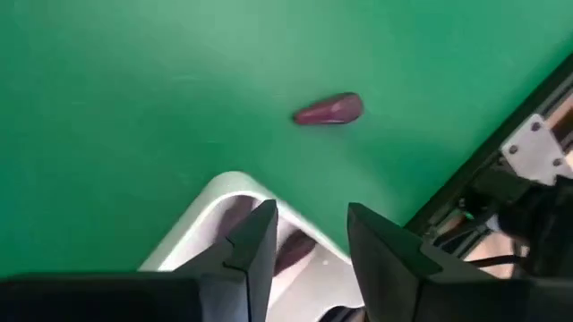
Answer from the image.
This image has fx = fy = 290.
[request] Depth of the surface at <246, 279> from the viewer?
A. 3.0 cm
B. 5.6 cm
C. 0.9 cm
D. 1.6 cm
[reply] B
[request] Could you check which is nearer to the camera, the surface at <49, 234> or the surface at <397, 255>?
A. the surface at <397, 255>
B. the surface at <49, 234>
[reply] A
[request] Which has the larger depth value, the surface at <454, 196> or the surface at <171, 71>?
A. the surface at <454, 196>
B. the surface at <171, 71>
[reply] A
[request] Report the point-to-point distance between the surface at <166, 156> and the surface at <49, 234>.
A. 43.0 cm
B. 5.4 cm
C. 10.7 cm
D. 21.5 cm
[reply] C
